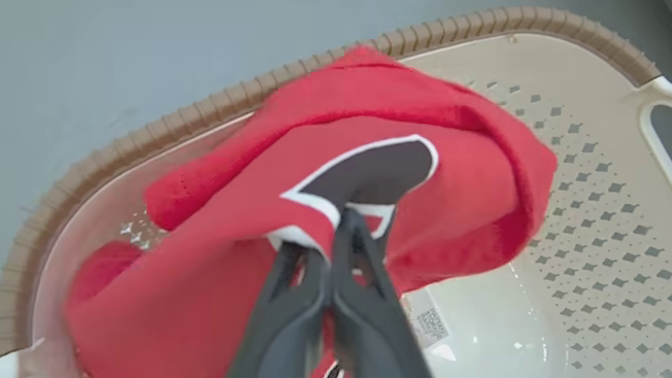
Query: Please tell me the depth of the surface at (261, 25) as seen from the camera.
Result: roughly 13.4 in
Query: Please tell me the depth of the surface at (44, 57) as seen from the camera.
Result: roughly 11.8 in
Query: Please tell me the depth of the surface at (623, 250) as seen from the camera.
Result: roughly 10.3 in
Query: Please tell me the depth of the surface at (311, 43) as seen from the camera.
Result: roughly 13.6 in
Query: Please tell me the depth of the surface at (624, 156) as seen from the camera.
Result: roughly 9.5 in
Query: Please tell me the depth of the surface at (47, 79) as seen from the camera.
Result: roughly 11.7 in
